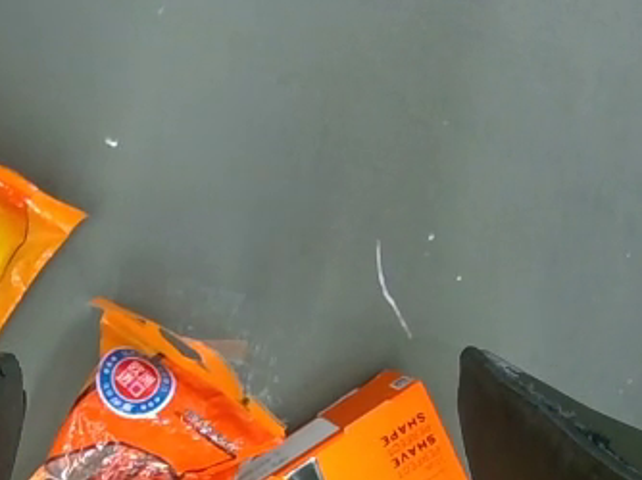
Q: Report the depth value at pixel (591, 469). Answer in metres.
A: 0.095
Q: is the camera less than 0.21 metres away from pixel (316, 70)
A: no
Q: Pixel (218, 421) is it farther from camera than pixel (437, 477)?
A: no
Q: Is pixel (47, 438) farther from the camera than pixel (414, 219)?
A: no
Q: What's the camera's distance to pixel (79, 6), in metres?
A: 0.248
